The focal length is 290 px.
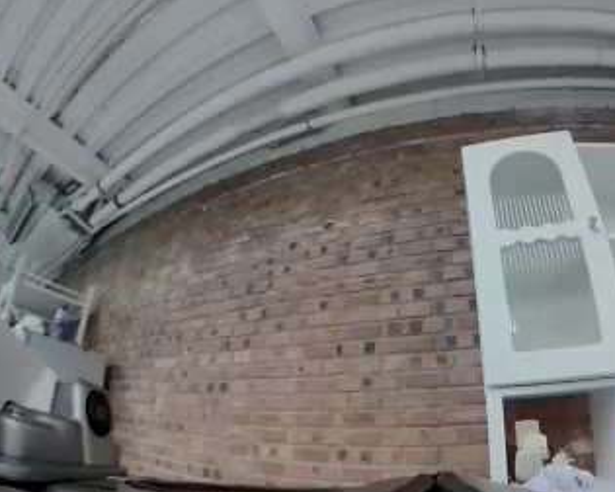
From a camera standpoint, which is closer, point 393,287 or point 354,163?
point 393,287

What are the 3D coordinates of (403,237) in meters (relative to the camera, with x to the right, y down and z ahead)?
(0.347, -0.043, 1.087)

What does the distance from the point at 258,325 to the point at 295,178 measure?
30.35 inches

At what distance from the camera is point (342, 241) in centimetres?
122.6

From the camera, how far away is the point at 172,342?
150.8 centimetres

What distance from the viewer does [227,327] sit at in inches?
52.55

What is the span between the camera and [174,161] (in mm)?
1888

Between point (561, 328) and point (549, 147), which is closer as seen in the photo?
point (561, 328)

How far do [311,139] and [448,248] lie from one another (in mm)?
1074

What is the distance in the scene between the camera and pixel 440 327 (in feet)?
2.73

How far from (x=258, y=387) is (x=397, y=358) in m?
0.56

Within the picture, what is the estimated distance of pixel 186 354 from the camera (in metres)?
1.41

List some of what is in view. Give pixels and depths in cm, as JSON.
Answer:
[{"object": "cabinet door", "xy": [549, 276], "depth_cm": 46.7}]

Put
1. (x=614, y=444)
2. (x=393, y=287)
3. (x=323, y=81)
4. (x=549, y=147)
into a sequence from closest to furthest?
1. (x=614, y=444)
2. (x=549, y=147)
3. (x=393, y=287)
4. (x=323, y=81)

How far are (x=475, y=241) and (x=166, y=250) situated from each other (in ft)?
6.08

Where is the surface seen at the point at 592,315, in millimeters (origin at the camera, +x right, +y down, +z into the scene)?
(528, 101, 374)

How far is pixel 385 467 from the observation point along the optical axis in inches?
27.36

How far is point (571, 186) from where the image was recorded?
53.4 centimetres
